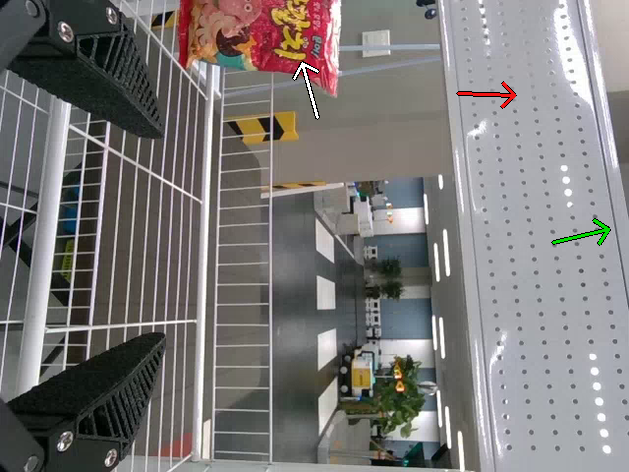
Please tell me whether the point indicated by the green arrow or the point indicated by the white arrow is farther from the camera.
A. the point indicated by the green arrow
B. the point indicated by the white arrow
B.
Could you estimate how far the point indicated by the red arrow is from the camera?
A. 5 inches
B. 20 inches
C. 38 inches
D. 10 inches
B.
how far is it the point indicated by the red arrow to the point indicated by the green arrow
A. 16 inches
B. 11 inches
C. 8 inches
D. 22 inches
C.
